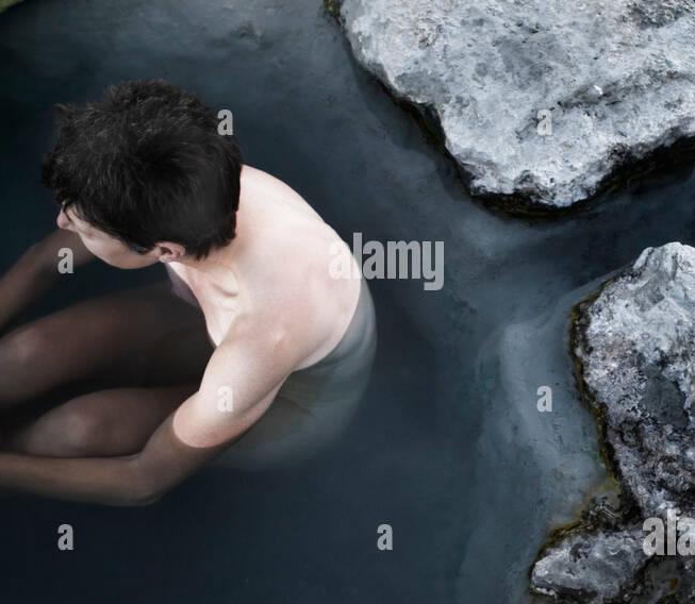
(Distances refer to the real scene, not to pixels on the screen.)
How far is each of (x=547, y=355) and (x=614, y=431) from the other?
0.31 meters

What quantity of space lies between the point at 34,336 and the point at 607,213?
1.74 meters

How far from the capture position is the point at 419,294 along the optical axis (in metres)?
3.12

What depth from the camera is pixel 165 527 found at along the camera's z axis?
119 inches

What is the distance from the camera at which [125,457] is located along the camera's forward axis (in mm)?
2801

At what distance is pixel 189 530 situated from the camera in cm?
302

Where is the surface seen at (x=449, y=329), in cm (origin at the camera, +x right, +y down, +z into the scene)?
(31, 8, 306)

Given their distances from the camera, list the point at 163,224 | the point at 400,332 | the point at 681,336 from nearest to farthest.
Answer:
the point at 163,224 → the point at 681,336 → the point at 400,332

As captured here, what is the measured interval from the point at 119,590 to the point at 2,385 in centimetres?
69

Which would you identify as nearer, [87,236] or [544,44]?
[87,236]

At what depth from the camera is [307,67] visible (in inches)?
132

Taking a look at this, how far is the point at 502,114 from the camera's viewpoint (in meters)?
2.95

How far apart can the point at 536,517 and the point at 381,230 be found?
40.1 inches

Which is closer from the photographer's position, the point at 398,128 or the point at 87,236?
the point at 87,236

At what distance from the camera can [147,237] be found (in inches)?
85.3

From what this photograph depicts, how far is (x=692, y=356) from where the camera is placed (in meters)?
2.61

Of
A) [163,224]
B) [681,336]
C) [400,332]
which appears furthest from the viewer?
[400,332]

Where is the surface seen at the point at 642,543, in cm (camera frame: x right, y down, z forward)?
(76, 62, 255)

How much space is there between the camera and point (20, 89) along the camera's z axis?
3453 millimetres

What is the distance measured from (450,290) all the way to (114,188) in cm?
128

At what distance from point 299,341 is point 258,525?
31.7 inches

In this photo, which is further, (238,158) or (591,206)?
(591,206)

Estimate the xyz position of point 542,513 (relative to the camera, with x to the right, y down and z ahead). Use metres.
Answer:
(0.53, 0.57, 2.71)
